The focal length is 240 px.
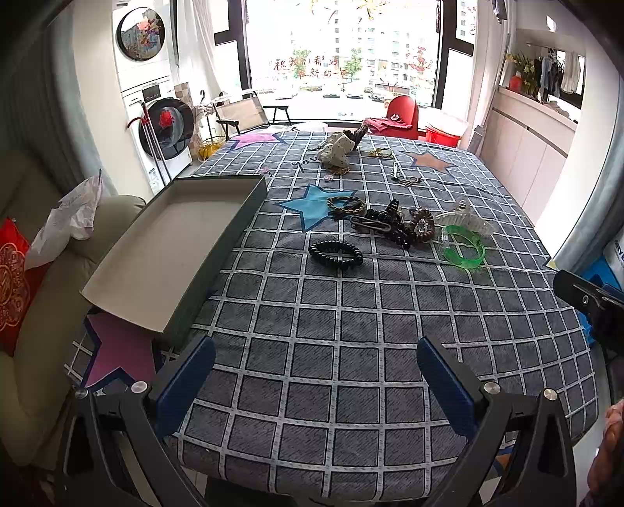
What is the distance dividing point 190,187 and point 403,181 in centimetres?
40.5

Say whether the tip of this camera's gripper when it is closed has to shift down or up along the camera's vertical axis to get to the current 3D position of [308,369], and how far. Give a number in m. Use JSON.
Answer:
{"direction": "down", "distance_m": 0.058}

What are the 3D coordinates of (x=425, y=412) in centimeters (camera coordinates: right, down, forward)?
(9.9, 12.9, 16.9)

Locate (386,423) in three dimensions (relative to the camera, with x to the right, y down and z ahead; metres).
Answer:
(0.061, 0.133, 0.167)

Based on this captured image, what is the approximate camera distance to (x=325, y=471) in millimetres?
140

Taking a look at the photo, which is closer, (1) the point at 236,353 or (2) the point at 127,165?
(1) the point at 236,353

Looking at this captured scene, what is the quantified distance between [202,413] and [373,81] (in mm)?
2386

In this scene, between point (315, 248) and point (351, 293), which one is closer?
point (351, 293)

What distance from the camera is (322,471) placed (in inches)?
5.53

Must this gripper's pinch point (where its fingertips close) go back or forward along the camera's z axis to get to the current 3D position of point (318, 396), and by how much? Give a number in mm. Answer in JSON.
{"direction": "forward", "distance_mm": 58}

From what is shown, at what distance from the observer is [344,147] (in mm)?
446

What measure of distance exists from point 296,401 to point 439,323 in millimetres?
166

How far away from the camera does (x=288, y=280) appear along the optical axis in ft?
0.903

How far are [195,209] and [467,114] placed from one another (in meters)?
2.282

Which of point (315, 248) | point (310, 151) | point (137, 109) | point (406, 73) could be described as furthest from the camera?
point (406, 73)

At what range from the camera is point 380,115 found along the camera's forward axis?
187.1 centimetres

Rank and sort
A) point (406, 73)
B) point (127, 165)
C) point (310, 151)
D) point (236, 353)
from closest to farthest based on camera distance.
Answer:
point (236, 353) → point (310, 151) → point (127, 165) → point (406, 73)

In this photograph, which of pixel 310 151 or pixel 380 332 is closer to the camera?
pixel 380 332

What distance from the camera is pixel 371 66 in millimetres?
1518

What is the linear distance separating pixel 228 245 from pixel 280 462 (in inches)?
9.89

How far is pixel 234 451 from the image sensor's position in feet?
0.491

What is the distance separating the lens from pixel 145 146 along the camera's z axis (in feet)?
3.982

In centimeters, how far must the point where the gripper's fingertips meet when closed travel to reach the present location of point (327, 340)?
10.1

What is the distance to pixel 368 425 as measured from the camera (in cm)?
16.7

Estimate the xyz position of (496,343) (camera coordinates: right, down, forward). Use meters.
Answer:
(0.205, 0.086, 0.204)

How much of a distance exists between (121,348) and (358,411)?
274mm

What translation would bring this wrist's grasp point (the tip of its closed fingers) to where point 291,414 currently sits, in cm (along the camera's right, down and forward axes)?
(-1.9, 9.0, 4.6)
